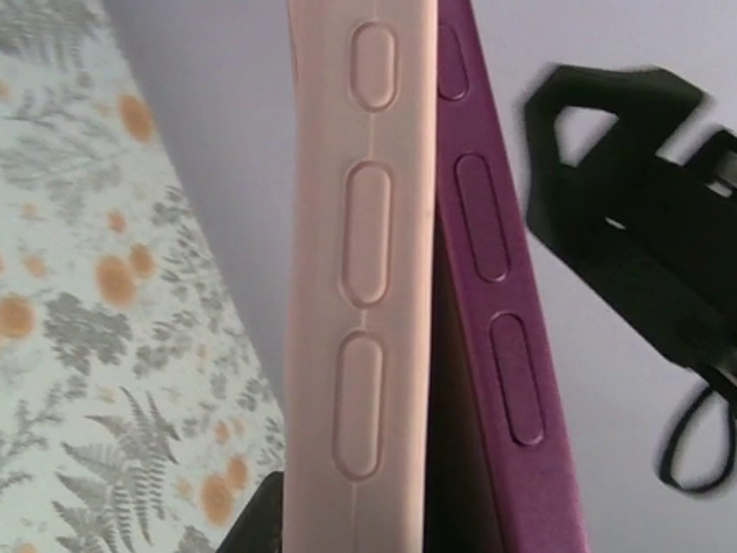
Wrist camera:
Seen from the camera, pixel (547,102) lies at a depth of 7.0 in.
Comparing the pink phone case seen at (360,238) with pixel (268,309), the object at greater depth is pixel (268,309).
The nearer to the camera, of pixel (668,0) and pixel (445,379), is pixel (445,379).
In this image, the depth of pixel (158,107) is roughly 27.6 in.
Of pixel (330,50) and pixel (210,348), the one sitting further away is pixel (210,348).
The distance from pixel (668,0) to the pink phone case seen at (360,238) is 24.4 in.
